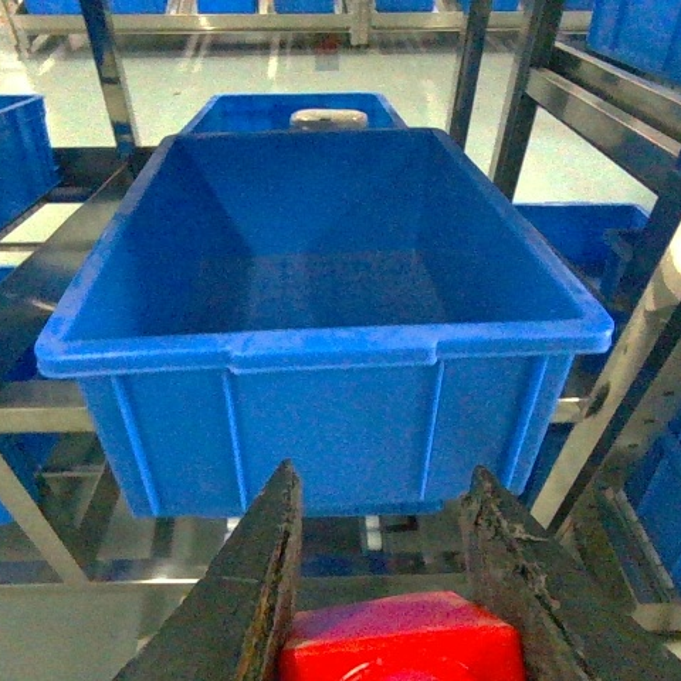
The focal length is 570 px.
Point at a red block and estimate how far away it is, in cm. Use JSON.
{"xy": [405, 640], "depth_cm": 6.9}
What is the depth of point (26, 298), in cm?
69.0
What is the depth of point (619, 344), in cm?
53.4
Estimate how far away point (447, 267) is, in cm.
67.9
